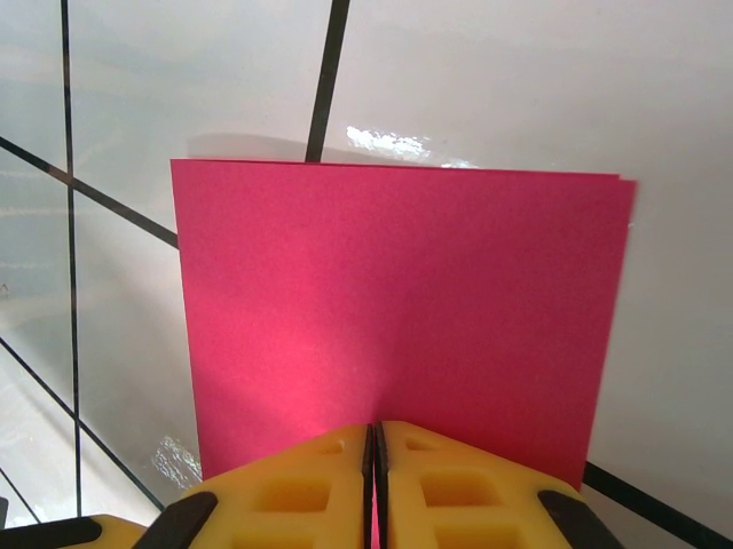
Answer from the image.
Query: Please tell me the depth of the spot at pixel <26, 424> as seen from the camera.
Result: approximately 0.222 meters
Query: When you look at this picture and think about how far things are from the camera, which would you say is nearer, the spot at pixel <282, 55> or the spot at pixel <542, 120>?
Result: the spot at pixel <542, 120>
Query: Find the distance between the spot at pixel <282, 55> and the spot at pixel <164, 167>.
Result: approximately 0.049 meters
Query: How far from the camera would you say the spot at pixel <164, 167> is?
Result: approximately 0.118 meters
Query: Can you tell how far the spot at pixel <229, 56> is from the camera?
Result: approximately 0.097 meters
